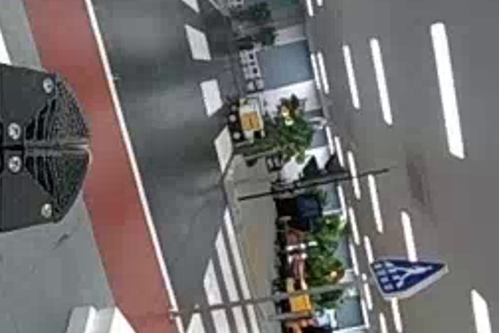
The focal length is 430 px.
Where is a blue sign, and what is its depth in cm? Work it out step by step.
Pixel: (404, 276)
Edge pixels: (375, 278), (438, 278)
Size in the image = 438 − 375 = 63 px
True size ≈ 41.0 cm
Distance = focal length × true size / size in the image = 430 × 41.0 / 63 = 279.8 cm
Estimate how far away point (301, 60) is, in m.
12.104
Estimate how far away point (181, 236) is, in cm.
408.6
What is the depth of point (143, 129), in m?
3.696
